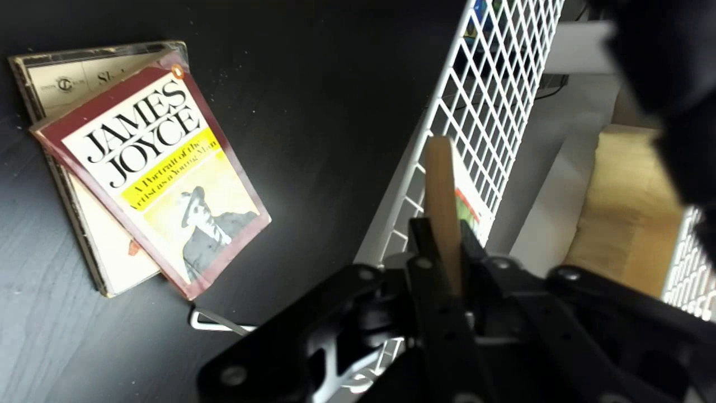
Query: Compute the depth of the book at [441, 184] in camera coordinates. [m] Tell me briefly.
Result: Depth: 0.161 m.
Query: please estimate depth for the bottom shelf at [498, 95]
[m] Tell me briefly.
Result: 0.434 m from the camera.
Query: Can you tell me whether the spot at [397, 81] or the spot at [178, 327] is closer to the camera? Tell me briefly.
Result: The spot at [178, 327], it seems.
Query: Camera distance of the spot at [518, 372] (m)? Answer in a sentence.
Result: The spot at [518, 372] sits about 0.086 m away.
